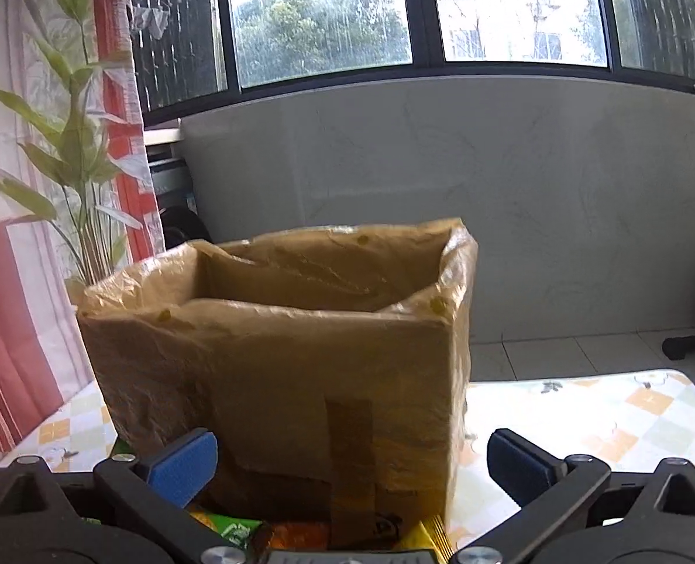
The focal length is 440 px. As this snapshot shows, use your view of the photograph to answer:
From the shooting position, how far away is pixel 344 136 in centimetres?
142.6

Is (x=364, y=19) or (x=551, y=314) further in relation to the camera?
(x=551, y=314)

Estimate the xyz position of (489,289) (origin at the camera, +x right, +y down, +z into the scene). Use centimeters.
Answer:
(51.8, 1.9, 154.2)

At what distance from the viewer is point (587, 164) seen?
1327mm

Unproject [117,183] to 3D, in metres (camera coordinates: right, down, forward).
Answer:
(-0.452, -0.203, 0.763)

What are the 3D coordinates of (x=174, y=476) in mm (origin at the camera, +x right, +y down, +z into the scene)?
(-44, 47, 95)

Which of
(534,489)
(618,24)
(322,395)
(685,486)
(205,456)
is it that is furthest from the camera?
(618,24)

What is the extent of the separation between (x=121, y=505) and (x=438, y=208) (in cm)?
147.6

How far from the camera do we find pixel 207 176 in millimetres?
1528

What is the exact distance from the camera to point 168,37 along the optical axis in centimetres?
153.0

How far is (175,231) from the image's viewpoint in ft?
4.341

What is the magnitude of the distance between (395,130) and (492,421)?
1.154 meters

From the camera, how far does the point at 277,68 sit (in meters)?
1.505

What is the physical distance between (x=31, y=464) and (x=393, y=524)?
0.263 meters

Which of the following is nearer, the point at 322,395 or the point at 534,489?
the point at 534,489

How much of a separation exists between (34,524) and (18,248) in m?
0.680

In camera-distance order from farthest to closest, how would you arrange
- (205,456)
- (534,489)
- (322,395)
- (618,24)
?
1. (618,24)
2. (322,395)
3. (205,456)
4. (534,489)

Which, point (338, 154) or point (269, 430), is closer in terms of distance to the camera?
point (269, 430)

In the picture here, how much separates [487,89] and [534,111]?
6.95 inches

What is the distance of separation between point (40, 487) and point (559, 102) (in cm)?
158.3

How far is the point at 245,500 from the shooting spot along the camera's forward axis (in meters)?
0.312

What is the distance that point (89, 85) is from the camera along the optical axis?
66.1 cm

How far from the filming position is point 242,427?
28.1 centimetres
